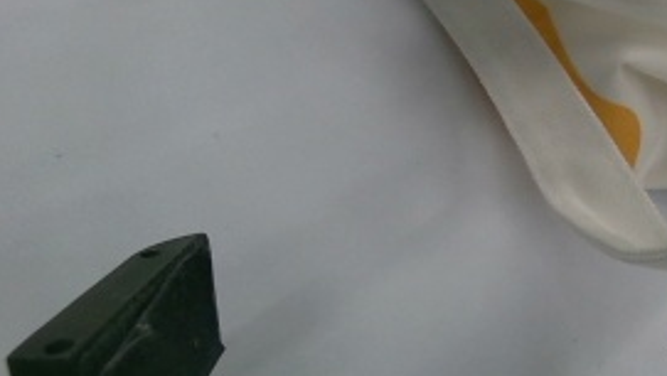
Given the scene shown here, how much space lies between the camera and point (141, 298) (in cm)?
7.3

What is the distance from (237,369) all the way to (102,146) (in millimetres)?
71

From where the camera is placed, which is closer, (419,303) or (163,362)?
(163,362)

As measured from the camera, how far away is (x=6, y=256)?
0.140 metres

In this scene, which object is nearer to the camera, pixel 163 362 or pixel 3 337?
pixel 163 362

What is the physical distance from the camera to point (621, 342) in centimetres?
16.0

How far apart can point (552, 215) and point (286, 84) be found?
9.6 centimetres

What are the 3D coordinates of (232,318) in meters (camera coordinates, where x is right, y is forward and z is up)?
(-0.026, 0.143, -0.035)

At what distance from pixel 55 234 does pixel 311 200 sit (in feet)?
0.218

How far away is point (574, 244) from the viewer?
0.557 feet

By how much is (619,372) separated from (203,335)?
13.5 cm

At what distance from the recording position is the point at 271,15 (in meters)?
0.180

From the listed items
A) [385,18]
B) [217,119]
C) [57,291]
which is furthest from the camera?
[385,18]

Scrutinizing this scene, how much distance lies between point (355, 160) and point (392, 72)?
0.036 m

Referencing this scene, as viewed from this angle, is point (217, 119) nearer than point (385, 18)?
Yes

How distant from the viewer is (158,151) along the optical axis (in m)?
0.156

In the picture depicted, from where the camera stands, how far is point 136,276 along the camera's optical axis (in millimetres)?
78

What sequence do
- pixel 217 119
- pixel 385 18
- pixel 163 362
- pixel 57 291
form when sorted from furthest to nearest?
pixel 385 18, pixel 217 119, pixel 57 291, pixel 163 362

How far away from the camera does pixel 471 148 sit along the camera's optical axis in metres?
0.176

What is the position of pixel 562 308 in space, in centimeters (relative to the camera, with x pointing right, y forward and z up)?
(7.3, 16.1, -3.8)

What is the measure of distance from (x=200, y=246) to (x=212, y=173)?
69 millimetres

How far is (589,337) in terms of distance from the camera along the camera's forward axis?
0.159 meters

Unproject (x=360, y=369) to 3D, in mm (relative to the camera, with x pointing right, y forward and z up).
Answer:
(8, 143, -50)
